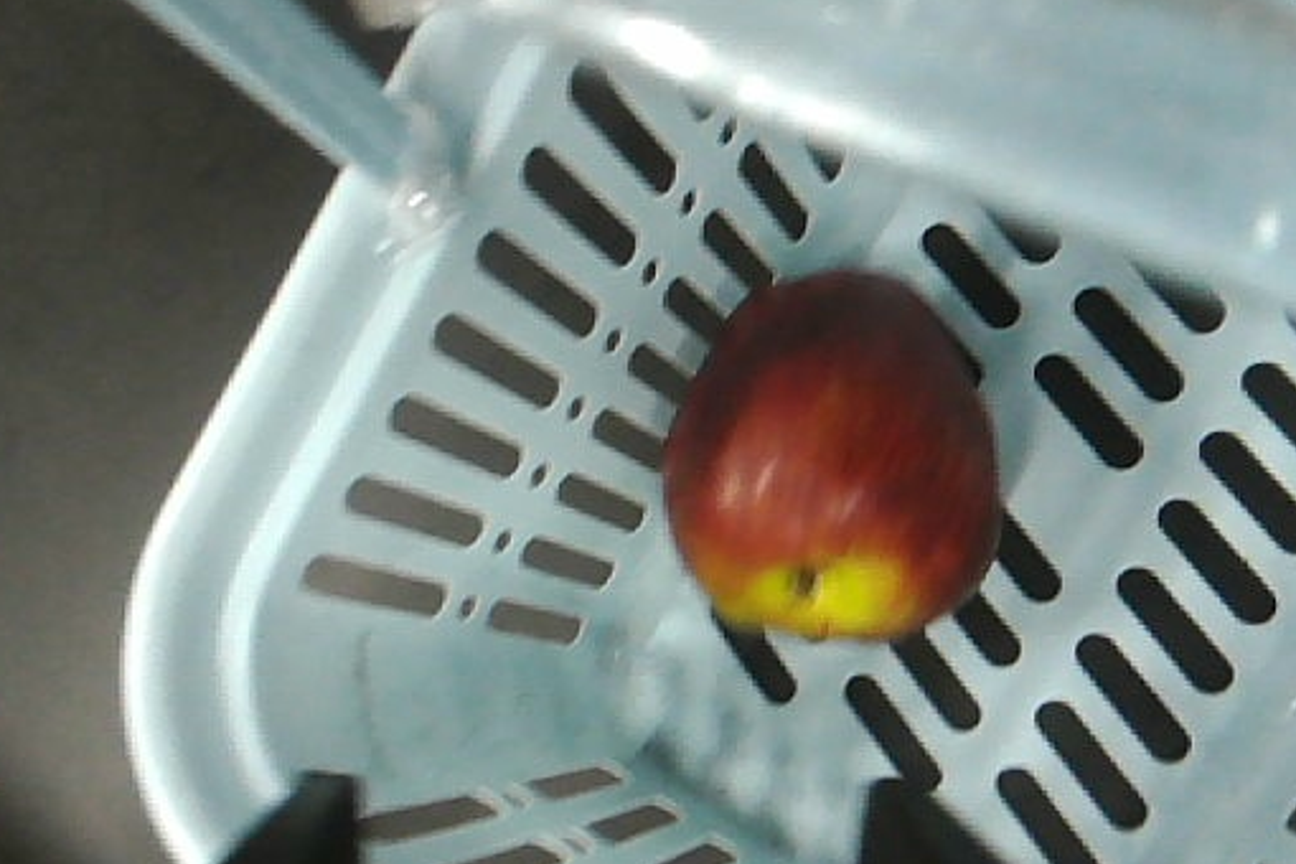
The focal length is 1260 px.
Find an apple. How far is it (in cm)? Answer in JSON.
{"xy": [827, 466], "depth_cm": 23.8}
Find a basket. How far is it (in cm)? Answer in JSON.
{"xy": [415, 583], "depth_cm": 25.7}
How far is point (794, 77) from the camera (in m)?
0.13
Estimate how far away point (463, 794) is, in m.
0.25
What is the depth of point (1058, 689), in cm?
28.8
